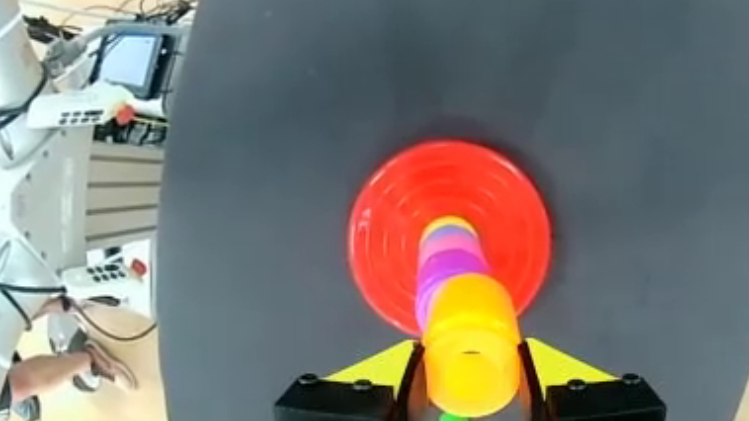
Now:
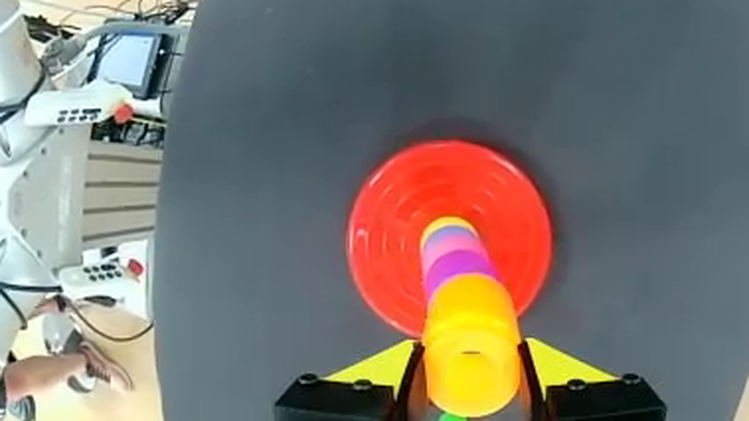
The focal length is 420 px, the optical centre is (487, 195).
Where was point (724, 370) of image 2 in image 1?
[724, 369]
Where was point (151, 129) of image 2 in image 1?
[153, 129]
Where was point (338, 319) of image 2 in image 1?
[339, 318]
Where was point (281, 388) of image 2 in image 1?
[281, 388]
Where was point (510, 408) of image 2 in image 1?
[511, 408]
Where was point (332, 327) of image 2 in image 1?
[334, 326]
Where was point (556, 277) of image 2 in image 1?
[556, 276]
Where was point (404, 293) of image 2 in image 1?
[404, 293]
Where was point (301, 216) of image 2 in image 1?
[302, 216]
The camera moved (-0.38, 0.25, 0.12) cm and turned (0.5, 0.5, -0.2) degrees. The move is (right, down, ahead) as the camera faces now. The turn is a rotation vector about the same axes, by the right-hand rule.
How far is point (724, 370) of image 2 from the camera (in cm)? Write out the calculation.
Same point in image 1: (724, 369)
Lens distortion: too large to triangulate
Depth by eye ~ 40.5 cm
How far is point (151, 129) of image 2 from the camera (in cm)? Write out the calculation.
Same point in image 1: (153, 129)
Lens distortion: too large to triangulate
Depth by eye ~ 80.4 cm
